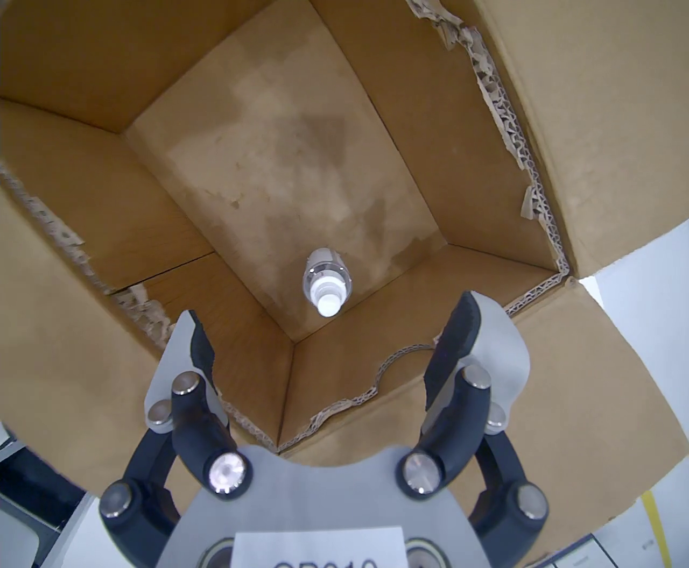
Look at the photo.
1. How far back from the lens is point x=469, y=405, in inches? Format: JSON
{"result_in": 2.6}
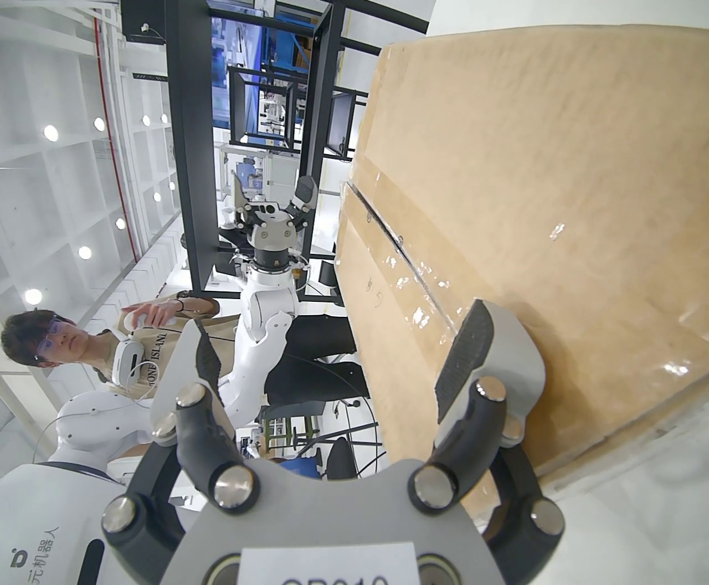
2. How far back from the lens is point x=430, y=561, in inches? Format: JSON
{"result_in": 2.1}
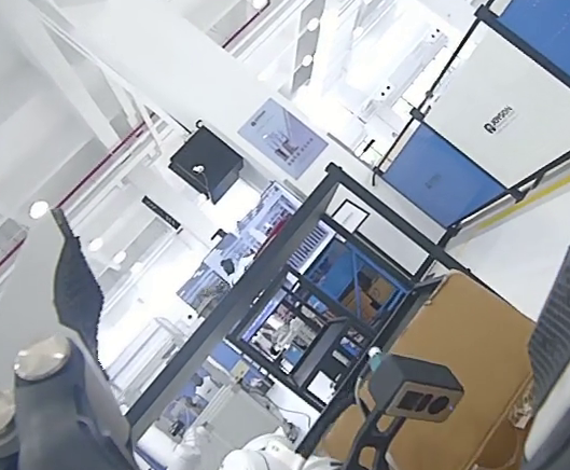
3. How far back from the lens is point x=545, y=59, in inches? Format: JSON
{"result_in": 102.7}
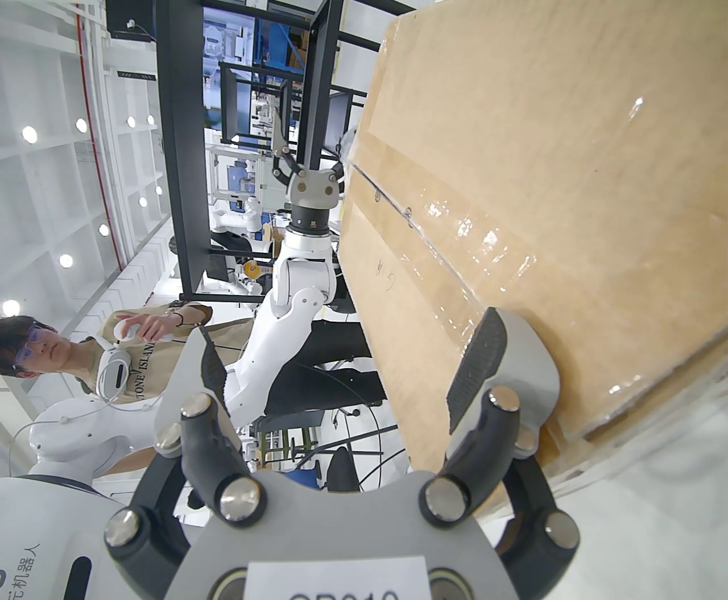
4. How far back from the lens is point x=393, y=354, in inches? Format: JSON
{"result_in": 8.5}
